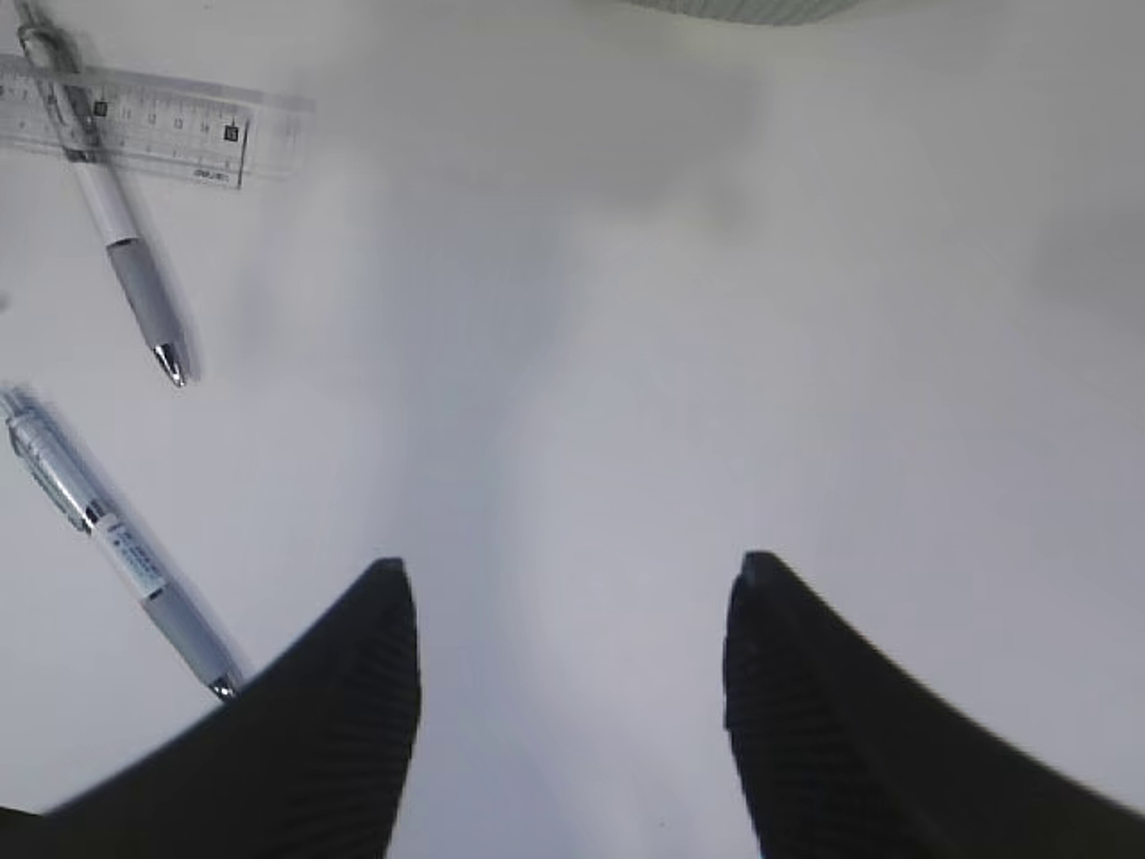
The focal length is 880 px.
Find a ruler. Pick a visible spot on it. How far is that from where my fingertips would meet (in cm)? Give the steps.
Where the fingertips would meet: at (567, 580), depth ≈ 12.1 cm
Ruler: at (169, 126), depth ≈ 31.1 cm
Forward = object depth - fingertip depth = 31.1 - 12.1 = 19.0 cm
Right of the fingertips ≈ -14.2 cm
Down from the fingertips ≈ -12.0 cm
Distance = √(forward² + right² + down²) = √(19.0² + (-14.2)² + (-12.0)²) = 26.6 cm
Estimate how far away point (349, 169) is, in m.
0.324
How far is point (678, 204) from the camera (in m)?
0.323
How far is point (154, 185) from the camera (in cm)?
32.6
